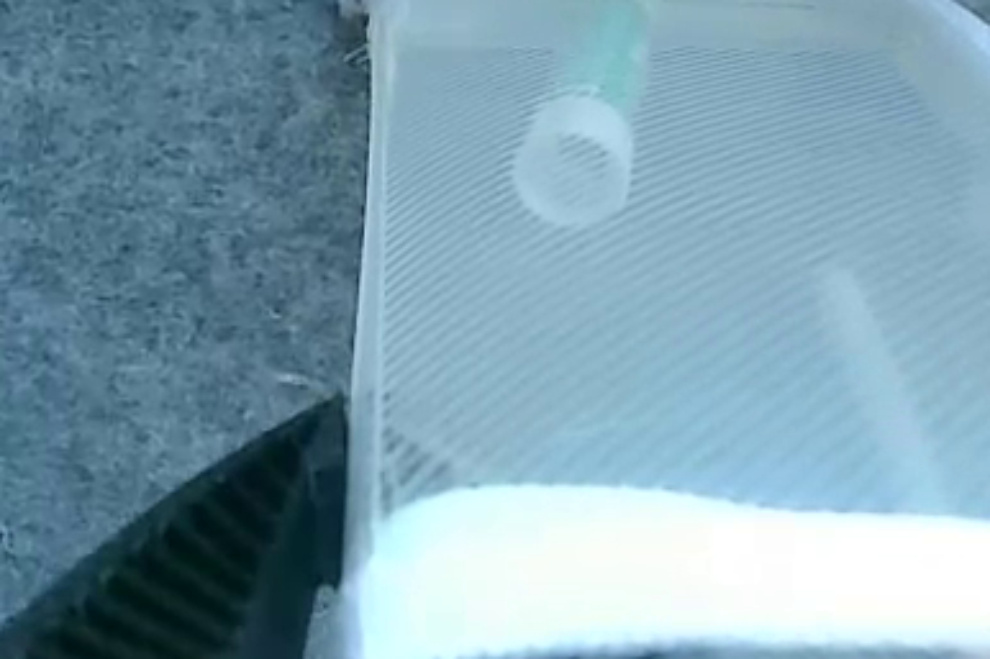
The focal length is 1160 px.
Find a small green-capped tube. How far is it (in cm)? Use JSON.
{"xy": [580, 126], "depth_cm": 25.5}
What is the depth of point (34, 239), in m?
0.27
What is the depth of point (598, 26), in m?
0.26
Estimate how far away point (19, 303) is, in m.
0.27
